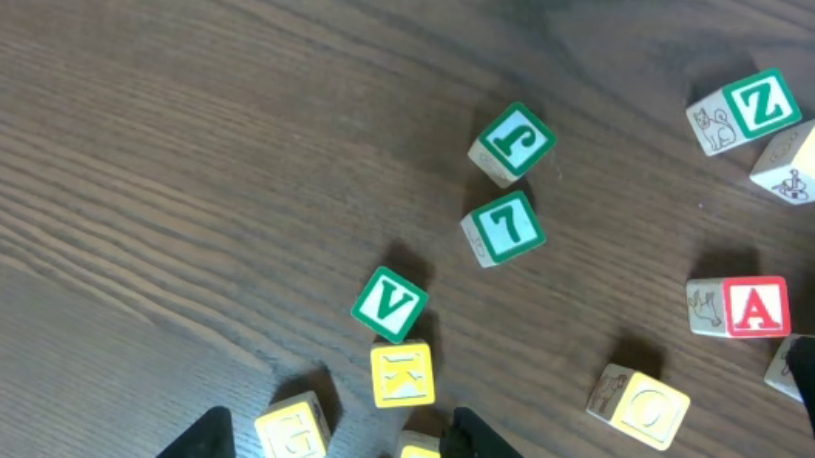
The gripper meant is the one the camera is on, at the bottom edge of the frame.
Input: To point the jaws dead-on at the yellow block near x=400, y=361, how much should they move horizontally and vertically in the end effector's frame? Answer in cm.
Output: In the tool frame, pointing the fingers straight at the yellow block near x=400, y=361 calls for a shift of 3.4 centimeters right and 8.6 centimeters down.
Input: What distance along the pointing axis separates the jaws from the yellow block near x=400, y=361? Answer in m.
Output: The along-axis distance from the fingertips to the yellow block near x=400, y=361 works out to 0.135 meters.
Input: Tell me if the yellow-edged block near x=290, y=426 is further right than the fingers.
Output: no
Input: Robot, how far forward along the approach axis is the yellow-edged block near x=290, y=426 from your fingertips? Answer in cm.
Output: The gripper's remaining advance to be level with the yellow-edged block near x=290, y=426 is 12.2 centimeters.
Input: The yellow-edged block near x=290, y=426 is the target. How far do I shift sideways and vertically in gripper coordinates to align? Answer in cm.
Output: Aligning the claw with the yellow-edged block near x=290, y=426 in the end effector's frame takes 2.2 centimeters left and 11.8 centimeters down.
